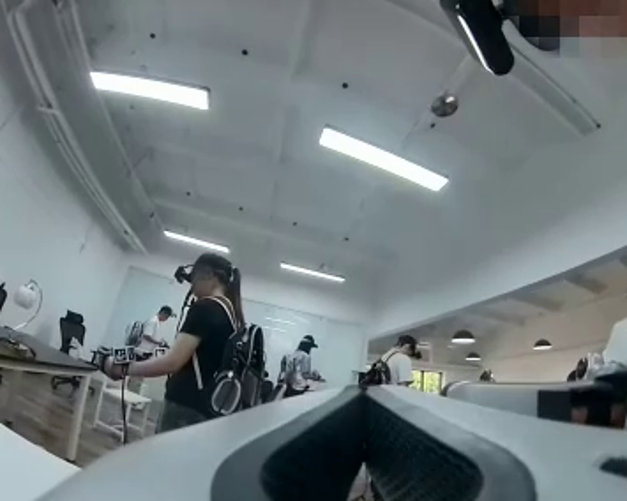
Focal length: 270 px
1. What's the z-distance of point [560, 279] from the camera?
The depth is 196.1 centimeters.
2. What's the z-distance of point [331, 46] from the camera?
The depth is 210.3 centimeters.
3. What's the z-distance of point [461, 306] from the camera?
The depth is 321.3 centimeters.
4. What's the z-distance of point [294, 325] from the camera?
The depth is 551.4 centimeters.
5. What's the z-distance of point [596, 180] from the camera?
The depth is 160.1 centimeters.
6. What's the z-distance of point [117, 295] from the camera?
The depth is 492.3 centimeters.
